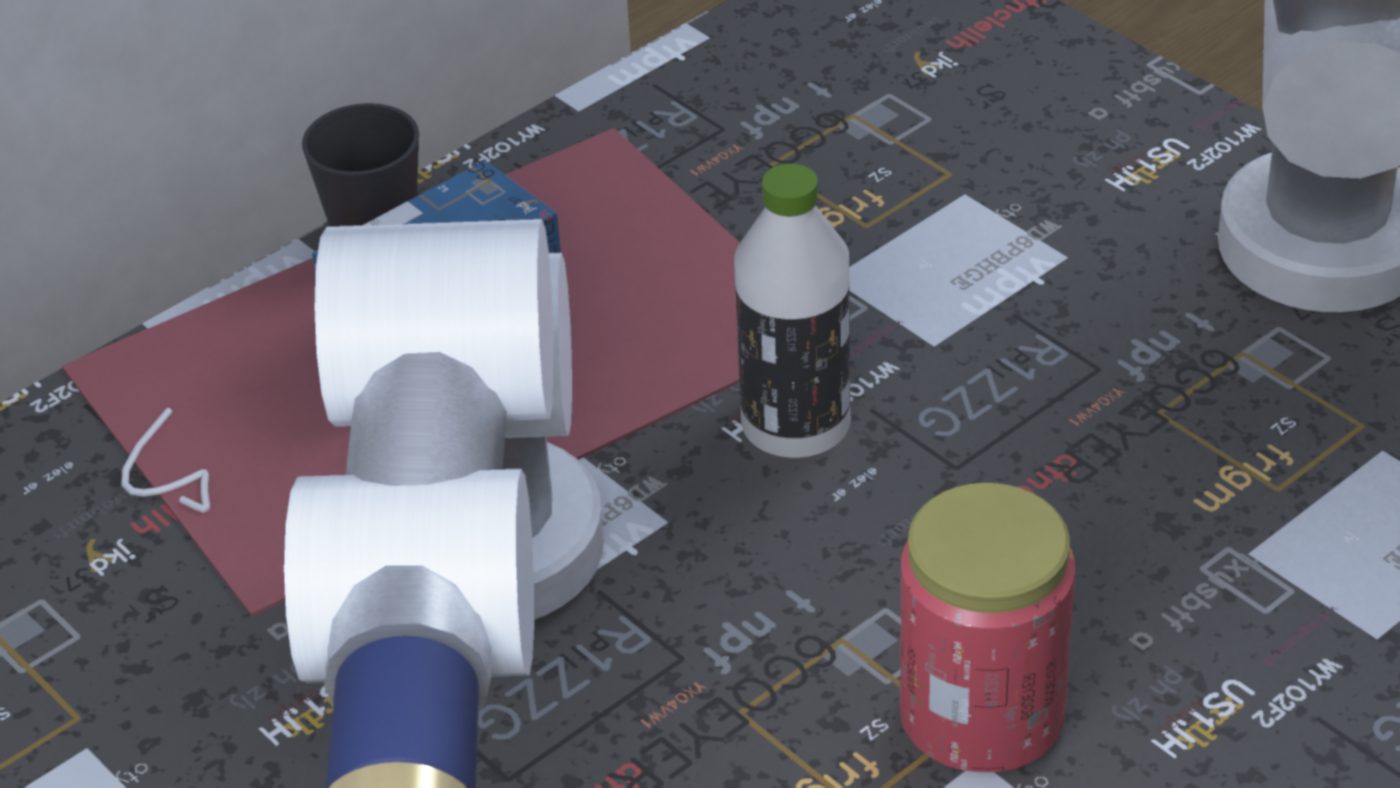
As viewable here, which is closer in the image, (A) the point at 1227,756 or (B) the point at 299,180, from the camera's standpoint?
(A) the point at 1227,756

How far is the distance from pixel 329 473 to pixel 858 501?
306 mm

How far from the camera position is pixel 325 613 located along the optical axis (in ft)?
4.175

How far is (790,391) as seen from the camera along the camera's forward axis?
5.293 feet

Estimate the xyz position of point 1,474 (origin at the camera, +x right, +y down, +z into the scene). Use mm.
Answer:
(-408, 47, 1665)

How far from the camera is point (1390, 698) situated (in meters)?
1.495

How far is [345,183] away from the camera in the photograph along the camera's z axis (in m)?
1.732

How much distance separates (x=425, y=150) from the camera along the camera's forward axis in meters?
2.346

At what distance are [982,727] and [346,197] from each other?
551mm

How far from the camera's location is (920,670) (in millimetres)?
1435

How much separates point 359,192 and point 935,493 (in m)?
0.402

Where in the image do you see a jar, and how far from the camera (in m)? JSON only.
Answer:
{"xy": [985, 627], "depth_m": 1.389}

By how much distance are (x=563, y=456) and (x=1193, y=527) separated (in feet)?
1.164

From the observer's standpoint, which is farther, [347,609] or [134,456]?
[134,456]

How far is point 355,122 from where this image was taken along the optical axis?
1.782 metres

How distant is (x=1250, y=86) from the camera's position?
10.292ft

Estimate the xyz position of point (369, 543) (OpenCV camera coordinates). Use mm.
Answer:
(-148, 67, 1275)

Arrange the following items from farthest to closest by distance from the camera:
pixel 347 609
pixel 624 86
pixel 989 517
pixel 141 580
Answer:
pixel 624 86, pixel 141 580, pixel 989 517, pixel 347 609
